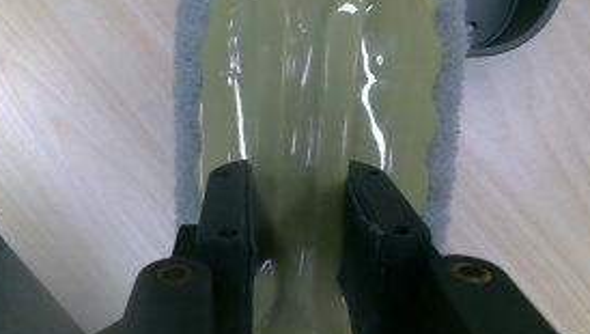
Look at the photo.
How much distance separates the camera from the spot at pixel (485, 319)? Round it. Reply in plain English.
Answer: Measured from the camera, the spot at pixel (485, 319) is 6 cm away.
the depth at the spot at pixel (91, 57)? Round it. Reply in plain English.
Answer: Measured from the camera, the spot at pixel (91, 57) is 23 cm away.
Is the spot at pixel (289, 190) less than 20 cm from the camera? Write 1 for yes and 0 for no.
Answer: 1
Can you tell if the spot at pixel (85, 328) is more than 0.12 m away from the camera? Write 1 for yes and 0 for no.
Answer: 1
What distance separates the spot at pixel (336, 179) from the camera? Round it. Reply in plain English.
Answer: The range from the camera to the spot at pixel (336, 179) is 10 cm.
